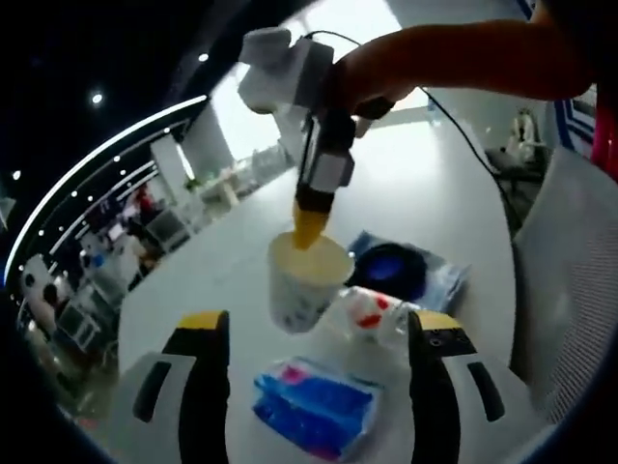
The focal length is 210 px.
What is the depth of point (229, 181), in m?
3.35
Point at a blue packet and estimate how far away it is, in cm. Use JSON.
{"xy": [307, 400], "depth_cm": 17.0}
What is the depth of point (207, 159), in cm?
491.1
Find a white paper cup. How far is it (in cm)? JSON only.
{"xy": [307, 277], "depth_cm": 15.2}
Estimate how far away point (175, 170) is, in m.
4.43
